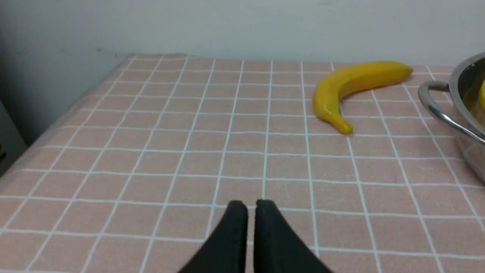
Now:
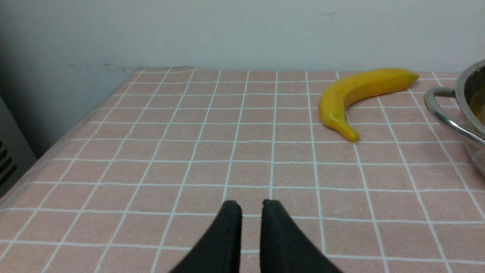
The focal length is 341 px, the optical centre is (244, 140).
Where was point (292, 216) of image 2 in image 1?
[285, 209]
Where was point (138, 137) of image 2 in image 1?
[130, 125]
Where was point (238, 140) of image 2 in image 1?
[231, 131]
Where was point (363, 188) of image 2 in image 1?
[355, 181]
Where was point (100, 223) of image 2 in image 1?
[92, 213]
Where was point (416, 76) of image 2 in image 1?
[411, 69]
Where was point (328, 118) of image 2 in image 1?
[322, 111]
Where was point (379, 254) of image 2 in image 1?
[370, 247]
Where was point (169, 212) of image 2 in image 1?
[162, 202]
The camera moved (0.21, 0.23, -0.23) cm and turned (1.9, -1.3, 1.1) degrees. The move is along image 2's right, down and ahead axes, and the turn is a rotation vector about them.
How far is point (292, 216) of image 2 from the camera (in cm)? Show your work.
Same point in image 1: (285, 209)
Lens distortion: small
Without the rotation = (285, 209) rotated by (-1.9, 1.3, -1.1) degrees = (295, 220)
Parallax in y = 220 - 216 = 4 px, too small to triangulate
Depth by eye: about 30.7 cm
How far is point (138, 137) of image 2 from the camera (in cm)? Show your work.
Same point in image 1: (130, 125)
Lens distortion: small
Without the rotation = (130, 125) rotated by (-1.9, 1.3, -1.1) degrees = (138, 138)
Parallax in y = 138 - 137 = 1 px, too small to triangulate
Depth by eye: about 42.5 cm
